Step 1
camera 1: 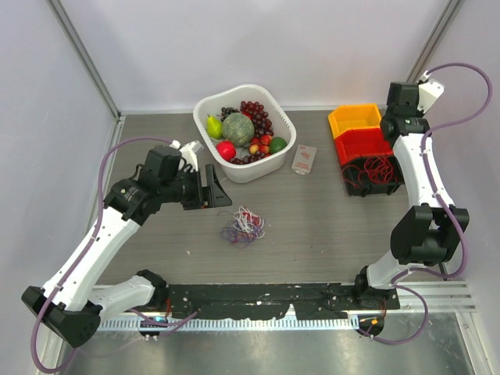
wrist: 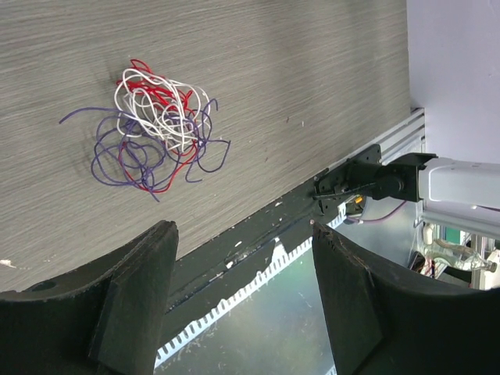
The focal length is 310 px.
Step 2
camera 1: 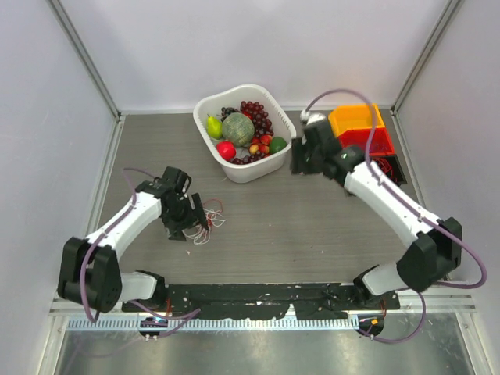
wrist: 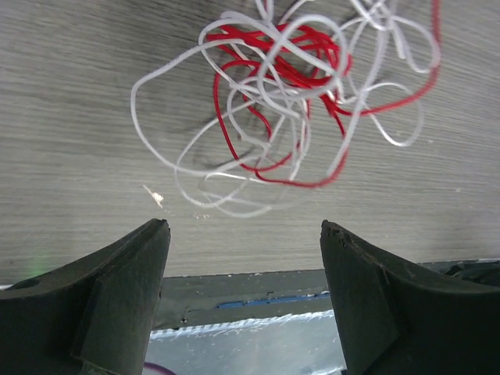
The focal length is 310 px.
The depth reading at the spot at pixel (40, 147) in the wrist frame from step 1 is 293 mm.
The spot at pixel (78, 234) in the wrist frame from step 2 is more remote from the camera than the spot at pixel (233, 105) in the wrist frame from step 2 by 40 mm.
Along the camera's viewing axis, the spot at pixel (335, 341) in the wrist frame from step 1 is 110 mm out.
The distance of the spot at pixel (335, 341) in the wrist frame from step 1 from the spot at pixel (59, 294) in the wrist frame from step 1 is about 91 mm.
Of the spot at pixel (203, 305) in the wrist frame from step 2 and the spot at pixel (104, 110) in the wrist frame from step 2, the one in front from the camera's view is the spot at pixel (104, 110) in the wrist frame from step 2.
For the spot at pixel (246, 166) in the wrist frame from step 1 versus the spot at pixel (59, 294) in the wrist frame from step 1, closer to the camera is the spot at pixel (59, 294) in the wrist frame from step 1.
